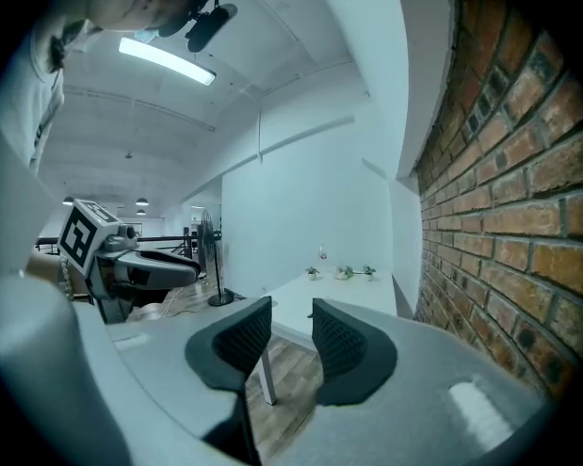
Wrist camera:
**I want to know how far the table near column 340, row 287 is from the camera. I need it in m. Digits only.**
0.744

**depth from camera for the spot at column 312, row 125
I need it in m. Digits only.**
1.273

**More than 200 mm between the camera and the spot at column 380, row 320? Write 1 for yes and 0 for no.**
0

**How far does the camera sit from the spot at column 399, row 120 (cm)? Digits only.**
37.1

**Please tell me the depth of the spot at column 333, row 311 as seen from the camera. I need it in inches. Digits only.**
3.3

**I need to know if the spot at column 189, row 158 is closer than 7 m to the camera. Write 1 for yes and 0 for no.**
1

